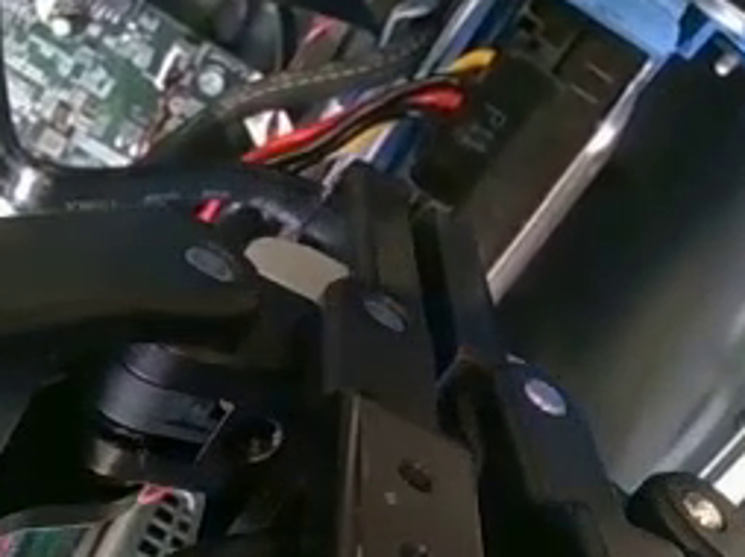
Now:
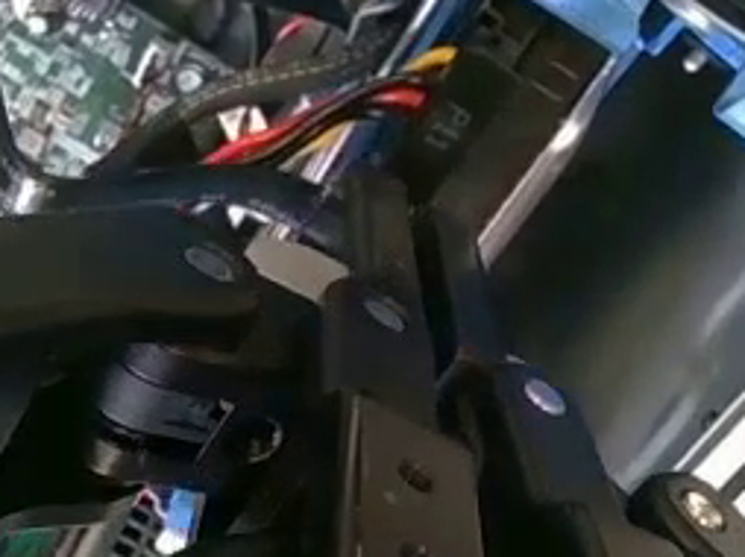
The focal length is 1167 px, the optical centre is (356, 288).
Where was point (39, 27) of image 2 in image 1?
[62, 29]
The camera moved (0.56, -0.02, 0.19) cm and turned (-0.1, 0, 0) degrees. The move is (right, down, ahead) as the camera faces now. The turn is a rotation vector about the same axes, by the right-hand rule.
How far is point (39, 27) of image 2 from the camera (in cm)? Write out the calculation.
Match in image 1: (62, 29)
Lens distortion: small
Corrected for the turn = (62, 29) rotated by (0.1, 0, 0) degrees = (62, 27)
Disparity in x = 62 - 39 = 23 px
Pixels from centre = 62 - 356 = -294 px
Depth = (focal length · move right - pixels from centre · move ahead) / disparity = (1167 · 0.56 - (-294) · 0.19) / 23 = (653.52 - (-55.86)) / 23 = 709.38 / 23 = 30.8 cm
